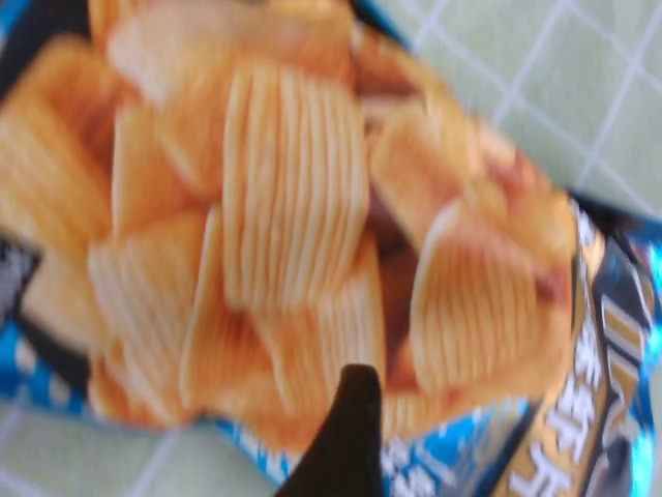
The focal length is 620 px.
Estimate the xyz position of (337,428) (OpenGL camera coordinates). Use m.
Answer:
(0.001, -0.024, -0.088)

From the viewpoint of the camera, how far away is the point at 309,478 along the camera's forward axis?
76mm

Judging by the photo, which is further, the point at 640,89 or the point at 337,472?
the point at 640,89

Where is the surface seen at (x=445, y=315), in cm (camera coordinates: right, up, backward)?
(3.0, -1.5, -15.7)

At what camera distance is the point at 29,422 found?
0.17 m

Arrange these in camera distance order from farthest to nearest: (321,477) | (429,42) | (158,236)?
(429,42)
(158,236)
(321,477)

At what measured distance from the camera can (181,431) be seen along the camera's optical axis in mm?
186

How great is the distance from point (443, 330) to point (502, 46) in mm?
146

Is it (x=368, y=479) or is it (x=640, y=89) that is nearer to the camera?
(x=368, y=479)

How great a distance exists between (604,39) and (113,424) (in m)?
0.24

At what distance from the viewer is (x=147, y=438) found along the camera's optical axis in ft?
0.60

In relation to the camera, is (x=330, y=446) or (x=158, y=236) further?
(x=158, y=236)

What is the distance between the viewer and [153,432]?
184 millimetres

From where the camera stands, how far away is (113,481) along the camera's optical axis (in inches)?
7.04

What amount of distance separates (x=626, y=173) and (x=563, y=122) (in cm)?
3.6

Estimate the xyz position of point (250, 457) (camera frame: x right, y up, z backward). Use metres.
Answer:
(-0.023, -0.061, -0.192)

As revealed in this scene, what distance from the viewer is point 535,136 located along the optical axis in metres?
0.25

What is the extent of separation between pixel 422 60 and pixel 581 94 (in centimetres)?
7.2

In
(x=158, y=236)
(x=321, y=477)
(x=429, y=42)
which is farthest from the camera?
(x=429, y=42)

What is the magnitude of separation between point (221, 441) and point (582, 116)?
19.2 centimetres

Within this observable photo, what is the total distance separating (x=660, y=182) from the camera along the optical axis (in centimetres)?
27.1

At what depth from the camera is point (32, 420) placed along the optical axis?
17.4 centimetres
